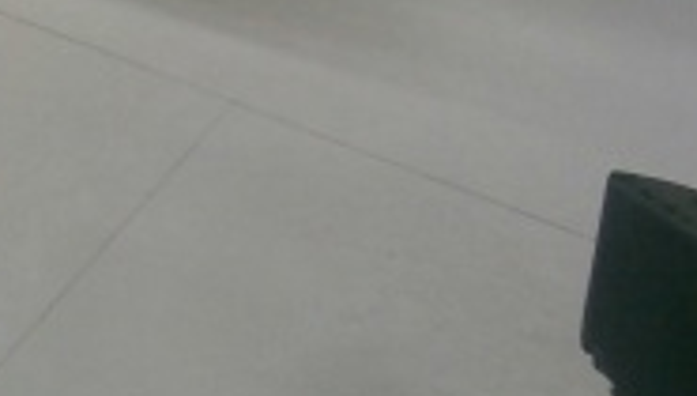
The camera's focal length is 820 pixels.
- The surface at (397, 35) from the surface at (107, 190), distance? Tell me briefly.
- Around 3 in.
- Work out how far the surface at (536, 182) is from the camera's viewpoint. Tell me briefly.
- Approximately 7 in.
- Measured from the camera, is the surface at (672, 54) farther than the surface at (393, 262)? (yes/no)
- yes
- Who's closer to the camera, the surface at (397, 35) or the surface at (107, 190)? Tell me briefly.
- The closer one is the surface at (107, 190).
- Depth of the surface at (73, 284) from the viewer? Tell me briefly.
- Maybe 6 in.
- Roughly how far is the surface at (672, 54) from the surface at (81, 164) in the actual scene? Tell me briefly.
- Around 6 in.
